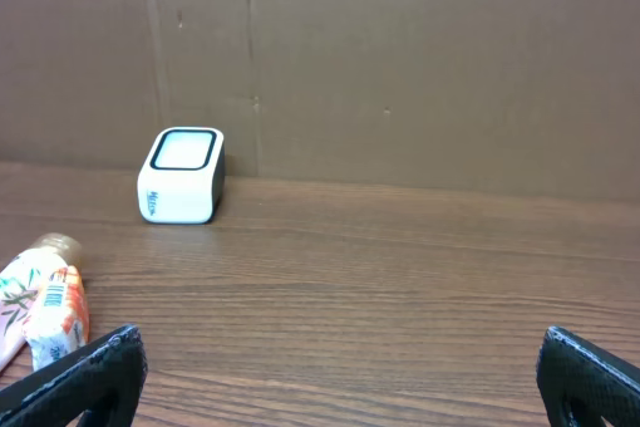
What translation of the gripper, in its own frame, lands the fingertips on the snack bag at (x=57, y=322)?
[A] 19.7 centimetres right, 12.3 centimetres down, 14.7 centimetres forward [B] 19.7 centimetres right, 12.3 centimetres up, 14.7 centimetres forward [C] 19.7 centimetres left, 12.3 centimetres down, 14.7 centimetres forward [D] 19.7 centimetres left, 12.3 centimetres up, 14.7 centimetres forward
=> [C]
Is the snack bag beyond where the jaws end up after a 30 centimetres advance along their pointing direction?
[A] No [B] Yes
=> [A]
